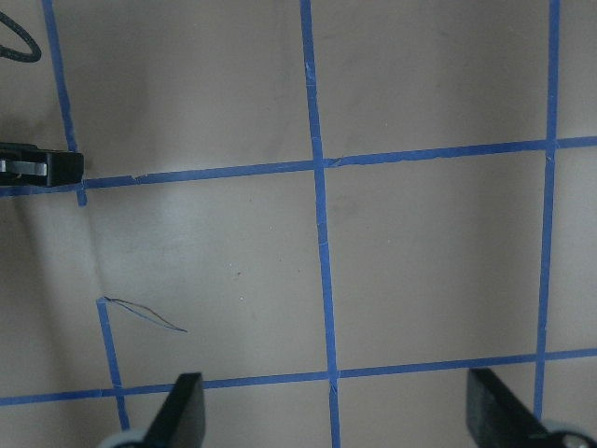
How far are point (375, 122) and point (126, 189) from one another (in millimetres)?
264

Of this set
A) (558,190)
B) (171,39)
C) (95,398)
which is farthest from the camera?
(95,398)

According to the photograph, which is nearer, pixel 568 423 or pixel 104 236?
pixel 104 236

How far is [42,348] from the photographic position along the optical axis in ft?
1.595

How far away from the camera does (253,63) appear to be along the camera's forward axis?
0.423 metres

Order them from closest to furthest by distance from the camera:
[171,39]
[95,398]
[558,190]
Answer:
1. [171,39]
2. [558,190]
3. [95,398]

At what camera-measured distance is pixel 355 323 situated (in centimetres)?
48.6

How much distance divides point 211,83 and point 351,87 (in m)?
0.138

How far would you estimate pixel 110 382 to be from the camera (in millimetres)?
497

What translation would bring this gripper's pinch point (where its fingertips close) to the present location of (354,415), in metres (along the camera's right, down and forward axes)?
(0.052, 0.168, 0.351)

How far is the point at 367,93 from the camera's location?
432mm

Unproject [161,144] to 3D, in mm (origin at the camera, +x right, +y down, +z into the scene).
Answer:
(-140, -81, 439)

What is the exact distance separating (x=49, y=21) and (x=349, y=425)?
534 mm

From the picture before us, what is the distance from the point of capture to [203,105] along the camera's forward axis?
1.415 ft

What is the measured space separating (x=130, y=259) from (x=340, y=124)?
0.264 metres

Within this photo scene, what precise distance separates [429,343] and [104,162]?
1.318ft

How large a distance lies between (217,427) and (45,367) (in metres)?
0.209

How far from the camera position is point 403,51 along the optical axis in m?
0.423

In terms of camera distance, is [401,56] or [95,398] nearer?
[401,56]

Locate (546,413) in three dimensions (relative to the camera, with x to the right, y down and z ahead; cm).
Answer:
(29.3, 22.6, 51.4)

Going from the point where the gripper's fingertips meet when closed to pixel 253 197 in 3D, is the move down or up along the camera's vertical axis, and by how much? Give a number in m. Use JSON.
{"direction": "up", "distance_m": 0.085}

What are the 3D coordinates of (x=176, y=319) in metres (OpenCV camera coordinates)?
(-0.137, 0.106, 0.481)

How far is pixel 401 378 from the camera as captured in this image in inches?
19.73

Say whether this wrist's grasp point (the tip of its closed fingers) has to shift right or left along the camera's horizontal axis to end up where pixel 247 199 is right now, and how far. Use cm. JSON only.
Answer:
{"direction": "left", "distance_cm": 6.7}

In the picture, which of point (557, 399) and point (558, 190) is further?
point (557, 399)

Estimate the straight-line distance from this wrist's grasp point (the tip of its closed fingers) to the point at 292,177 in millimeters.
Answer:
308

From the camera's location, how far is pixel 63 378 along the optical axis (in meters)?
0.495
